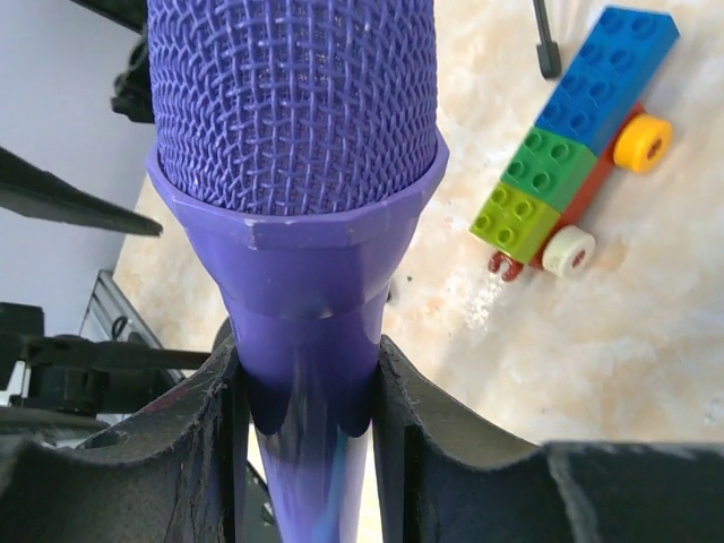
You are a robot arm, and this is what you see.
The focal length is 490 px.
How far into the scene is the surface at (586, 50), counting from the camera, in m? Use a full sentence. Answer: The estimated depth of the surface at (586, 50) from the camera is 0.248 metres.
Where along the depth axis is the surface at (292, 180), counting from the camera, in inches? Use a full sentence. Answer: In camera coordinates, the surface at (292, 180) has a depth of 2.8 inches.
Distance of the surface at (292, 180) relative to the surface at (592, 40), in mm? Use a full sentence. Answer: Measured point to point, the surface at (592, 40) and the surface at (292, 180) are 240 millimetres apart.
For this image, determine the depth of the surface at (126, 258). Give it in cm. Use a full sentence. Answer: The surface at (126, 258) sits 74.0 centimetres from the camera.
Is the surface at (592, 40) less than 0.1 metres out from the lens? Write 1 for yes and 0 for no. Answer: 0
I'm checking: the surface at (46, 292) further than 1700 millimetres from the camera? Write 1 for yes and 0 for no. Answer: 0
